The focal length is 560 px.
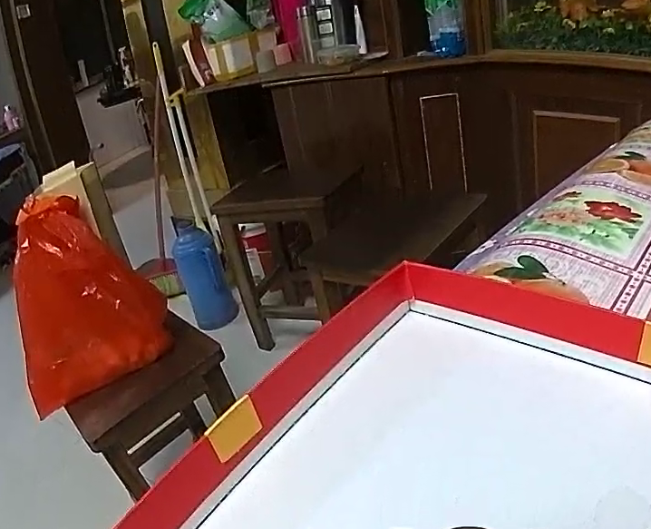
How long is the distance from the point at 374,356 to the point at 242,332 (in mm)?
1575

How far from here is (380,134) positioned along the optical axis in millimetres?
1488

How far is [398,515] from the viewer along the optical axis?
0.184 meters

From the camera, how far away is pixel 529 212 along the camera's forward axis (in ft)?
1.383

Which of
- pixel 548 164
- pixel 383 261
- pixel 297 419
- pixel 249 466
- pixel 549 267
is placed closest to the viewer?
pixel 249 466

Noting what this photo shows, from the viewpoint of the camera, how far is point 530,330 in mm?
253

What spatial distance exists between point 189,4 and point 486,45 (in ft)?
3.229

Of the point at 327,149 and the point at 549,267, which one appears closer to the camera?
the point at 549,267

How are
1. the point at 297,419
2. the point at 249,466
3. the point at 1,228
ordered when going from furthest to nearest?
the point at 1,228 → the point at 297,419 → the point at 249,466

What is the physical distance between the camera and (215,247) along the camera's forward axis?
5.984 feet

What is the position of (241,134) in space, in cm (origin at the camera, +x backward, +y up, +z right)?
(-208.2, 49.6, -33.0)

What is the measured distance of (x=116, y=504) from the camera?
1.261m

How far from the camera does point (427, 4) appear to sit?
136.3cm

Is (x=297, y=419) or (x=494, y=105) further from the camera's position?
(x=494, y=105)

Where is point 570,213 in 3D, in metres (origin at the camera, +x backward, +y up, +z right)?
(-0.372, 0.042, 0.171)

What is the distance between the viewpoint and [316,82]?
5.035 feet

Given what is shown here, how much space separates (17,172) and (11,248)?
0.560 metres

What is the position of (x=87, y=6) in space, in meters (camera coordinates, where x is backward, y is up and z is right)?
(-4.576, 2.515, -2.351)

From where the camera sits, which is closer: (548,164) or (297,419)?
(297,419)

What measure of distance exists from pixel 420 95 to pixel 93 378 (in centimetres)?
104.5

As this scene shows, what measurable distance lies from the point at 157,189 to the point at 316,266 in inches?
54.54

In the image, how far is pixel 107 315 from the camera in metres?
0.820

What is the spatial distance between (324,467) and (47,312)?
714 millimetres
